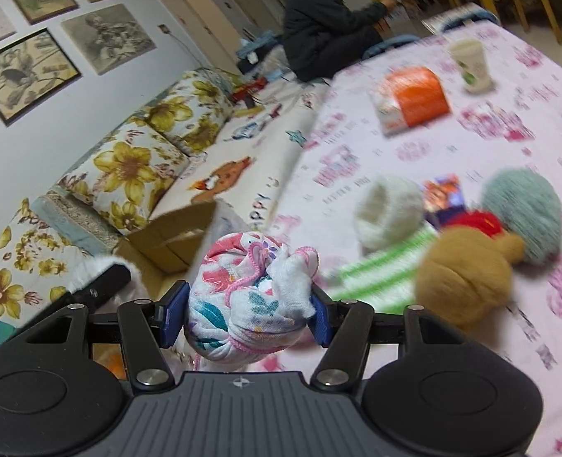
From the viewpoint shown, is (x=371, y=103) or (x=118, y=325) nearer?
(x=118, y=325)

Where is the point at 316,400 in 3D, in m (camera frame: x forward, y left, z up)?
(0.053, -0.008, -0.033)

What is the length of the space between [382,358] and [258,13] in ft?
11.613

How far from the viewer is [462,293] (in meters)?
0.137

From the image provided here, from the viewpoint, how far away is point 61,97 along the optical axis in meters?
0.951

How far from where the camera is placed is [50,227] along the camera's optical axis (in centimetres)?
73.2

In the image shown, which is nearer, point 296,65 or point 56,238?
point 56,238

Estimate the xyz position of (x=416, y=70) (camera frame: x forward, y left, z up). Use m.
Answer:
(0.350, -0.191, 0.208)

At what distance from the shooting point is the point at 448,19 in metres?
0.646

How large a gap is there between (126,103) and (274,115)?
0.728 metres

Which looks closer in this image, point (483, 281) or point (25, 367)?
point (25, 367)

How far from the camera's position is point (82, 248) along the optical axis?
0.833m

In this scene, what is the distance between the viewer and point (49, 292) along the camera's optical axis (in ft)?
2.018

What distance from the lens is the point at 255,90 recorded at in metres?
1.515

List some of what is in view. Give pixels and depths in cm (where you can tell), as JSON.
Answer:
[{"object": "teal woolly ball", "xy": [524, 211]}, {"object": "brown plush bear", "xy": [464, 274], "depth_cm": 13.5}, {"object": "cream knitted hat", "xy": [387, 209], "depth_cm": 22.7}]

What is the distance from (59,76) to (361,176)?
131.6 centimetres

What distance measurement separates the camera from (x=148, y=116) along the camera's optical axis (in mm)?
1121

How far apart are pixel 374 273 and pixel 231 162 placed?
83.0 centimetres
